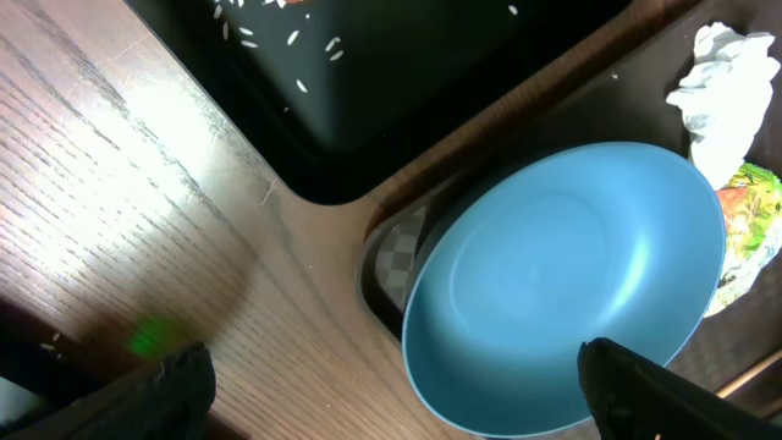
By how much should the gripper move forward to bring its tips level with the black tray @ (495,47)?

About 15.2 cm.

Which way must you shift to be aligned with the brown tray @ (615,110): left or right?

Right.

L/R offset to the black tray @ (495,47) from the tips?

5.3 cm to the right.

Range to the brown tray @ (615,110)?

About 23.5 cm.

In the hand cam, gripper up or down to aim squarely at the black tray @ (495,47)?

Up.

